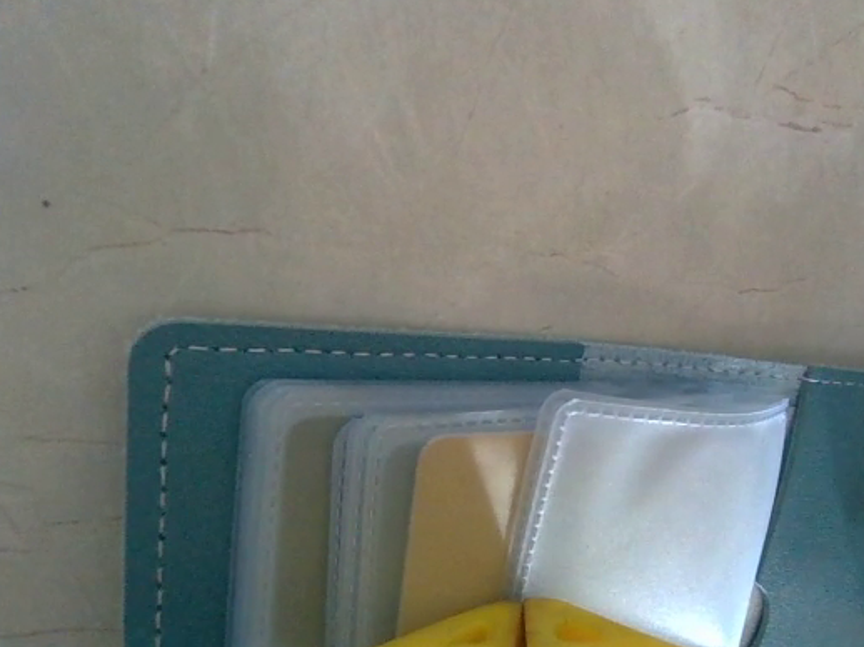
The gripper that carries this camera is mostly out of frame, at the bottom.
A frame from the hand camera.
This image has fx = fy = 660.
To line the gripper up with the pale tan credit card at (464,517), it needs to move 0.007 m left.
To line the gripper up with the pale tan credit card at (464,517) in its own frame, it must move 0.021 m up.
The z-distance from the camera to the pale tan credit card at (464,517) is 0.084 m.
